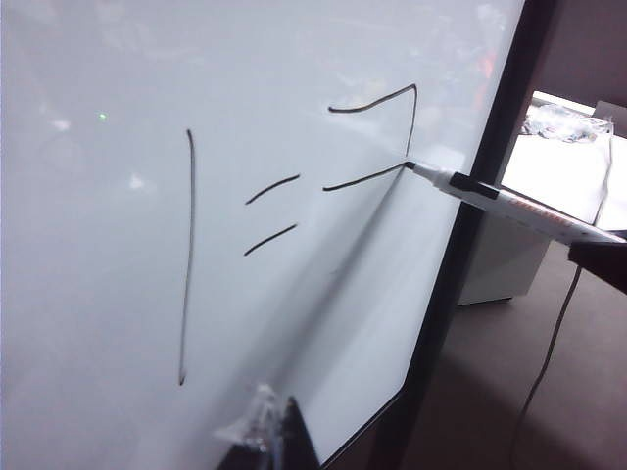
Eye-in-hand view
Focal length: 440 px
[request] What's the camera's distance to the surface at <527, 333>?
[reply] Around 163.0 centimetres.
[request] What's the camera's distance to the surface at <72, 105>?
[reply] Around 12.6 centimetres.
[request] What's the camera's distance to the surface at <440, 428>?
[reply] Around 126.3 centimetres.
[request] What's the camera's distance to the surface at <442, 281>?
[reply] Around 44.1 centimetres.
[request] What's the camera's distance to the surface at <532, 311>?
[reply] Around 173.7 centimetres.
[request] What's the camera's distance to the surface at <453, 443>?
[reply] Around 122.7 centimetres.
